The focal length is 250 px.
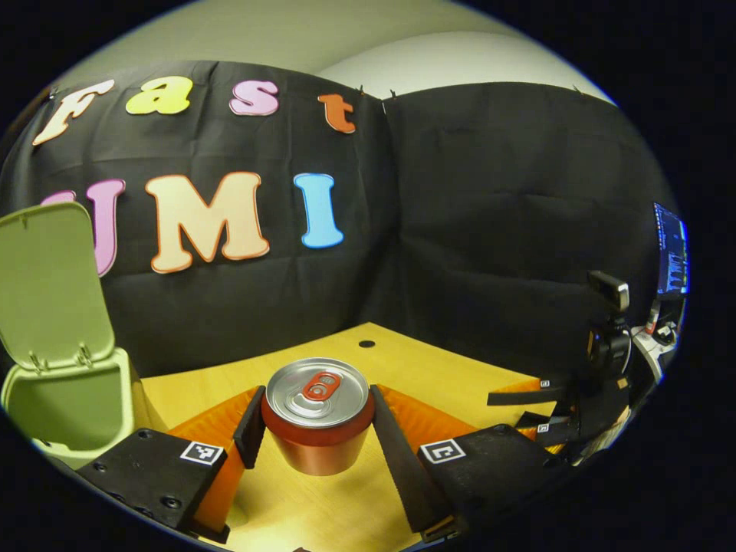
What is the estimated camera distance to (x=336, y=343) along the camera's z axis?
0.77 metres

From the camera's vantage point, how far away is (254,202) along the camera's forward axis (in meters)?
0.62

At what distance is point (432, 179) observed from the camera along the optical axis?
0.92 meters

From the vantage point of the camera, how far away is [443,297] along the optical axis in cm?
95.1

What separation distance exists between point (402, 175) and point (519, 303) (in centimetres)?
76.1

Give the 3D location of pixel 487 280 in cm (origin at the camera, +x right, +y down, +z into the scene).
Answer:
(44.9, 1.9, 83.2)

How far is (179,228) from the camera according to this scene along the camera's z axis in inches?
18.93

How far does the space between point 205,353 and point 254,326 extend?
18.1 cm

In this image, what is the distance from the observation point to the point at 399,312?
3.537 ft

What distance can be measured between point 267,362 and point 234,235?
433mm

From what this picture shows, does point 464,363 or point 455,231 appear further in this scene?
point 455,231

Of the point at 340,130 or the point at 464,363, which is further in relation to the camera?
the point at 340,130

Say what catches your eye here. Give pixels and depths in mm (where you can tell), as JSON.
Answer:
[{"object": "wooden table", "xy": [445, 376], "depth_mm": 550}, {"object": "red pop can", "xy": [317, 415], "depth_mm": 85}, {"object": "green bin", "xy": [69, 402]}]

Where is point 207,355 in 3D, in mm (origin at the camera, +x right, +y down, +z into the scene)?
(-452, 266, 554)

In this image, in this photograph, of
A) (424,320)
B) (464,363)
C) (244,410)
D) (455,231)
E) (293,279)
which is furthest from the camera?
(424,320)

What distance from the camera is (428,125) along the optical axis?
2.887 ft

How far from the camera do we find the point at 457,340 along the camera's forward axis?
0.92 metres

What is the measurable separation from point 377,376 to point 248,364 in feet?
1.22
